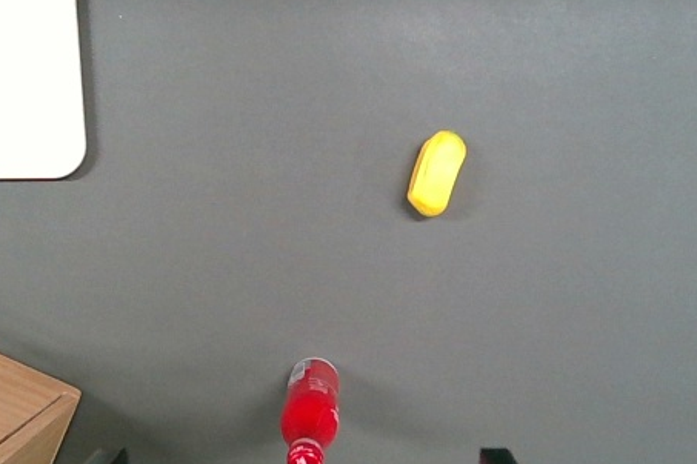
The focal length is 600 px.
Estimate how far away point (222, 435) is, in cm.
64.1
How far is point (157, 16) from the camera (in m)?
0.571
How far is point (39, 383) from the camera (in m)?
0.606
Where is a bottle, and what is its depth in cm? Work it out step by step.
Position in the image: (308, 421)
Endpoints: (282, 419), (337, 421)
Size in the image = sqrt((337 - 282)^2 + (421 - 419)^2) = 55 px
Physical size ≈ 4.8 cm
Depth = focal length * physical size / size in the image = 600 * 4.8 / 55 = 52.4 cm
